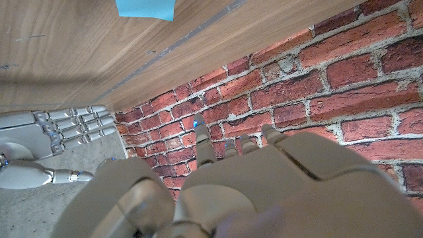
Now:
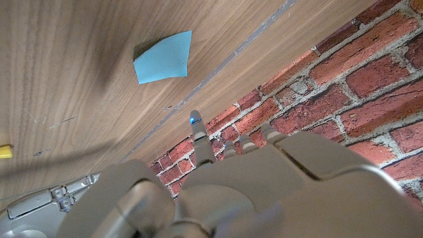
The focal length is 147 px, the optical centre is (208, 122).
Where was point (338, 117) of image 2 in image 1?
[308, 101]
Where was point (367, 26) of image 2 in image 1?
[365, 18]
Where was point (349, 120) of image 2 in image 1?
[315, 106]
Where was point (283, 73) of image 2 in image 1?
[277, 47]
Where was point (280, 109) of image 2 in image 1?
[263, 82]
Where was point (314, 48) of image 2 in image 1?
[312, 28]
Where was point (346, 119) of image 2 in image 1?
[313, 105]
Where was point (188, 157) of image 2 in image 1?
[169, 109]
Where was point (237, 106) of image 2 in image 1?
[225, 70]
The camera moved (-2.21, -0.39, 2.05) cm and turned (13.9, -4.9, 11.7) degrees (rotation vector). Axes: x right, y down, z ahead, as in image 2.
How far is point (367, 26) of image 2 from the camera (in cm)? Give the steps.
In image 1: (365, 18)
Lens distortion: small, but non-square pixels can throw off triangulation
Depth by eye ≈ 35.3 cm
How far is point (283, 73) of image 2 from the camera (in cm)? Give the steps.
In image 1: (277, 47)
Lens distortion: small, but non-square pixels can throw off triangulation
Depth by eye ≈ 46.2 cm
